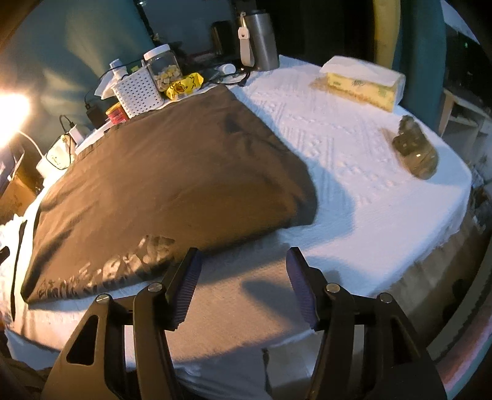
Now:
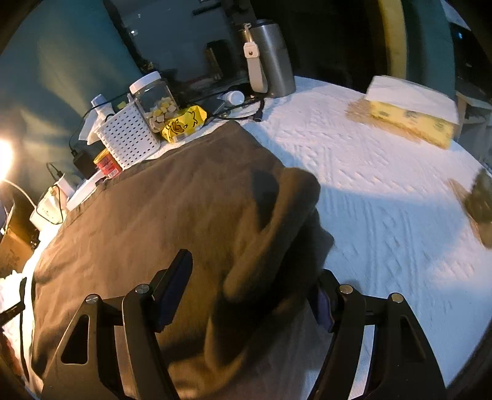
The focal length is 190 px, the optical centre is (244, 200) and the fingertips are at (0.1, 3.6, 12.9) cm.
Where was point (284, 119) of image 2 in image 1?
[260, 85]
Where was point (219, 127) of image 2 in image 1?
[211, 89]
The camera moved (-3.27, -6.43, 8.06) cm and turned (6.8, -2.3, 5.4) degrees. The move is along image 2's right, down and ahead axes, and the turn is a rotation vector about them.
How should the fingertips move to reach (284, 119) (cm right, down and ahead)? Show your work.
Same point in image 1: (260, 85)
Lens distortion: too large to triangulate
Depth ≈ 26.0 cm
Right of the camera ≈ 6.0 cm
Down from the camera ≈ -12.0 cm
From the fingertips = (right, down, depth) − fingertips = (6.0, -12.0, 26.0) − (0.1, 3.6, 12.9) = (5.9, -15.6, 13.1) cm
Between the fingers? no
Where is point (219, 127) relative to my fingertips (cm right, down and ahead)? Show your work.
Same point in image 1: (211, 89)
Lens distortion: too large to triangulate
Depth ≈ 27.2 cm
Right of the camera ≈ -3.7 cm
Down from the camera ≈ -11.0 cm
From the fingertips = (right, down, depth) − fingertips = (-3.7, -11.0, 27.2) − (0.1, 3.6, 12.9) = (-3.8, -14.6, 14.3) cm
Between the fingers? no
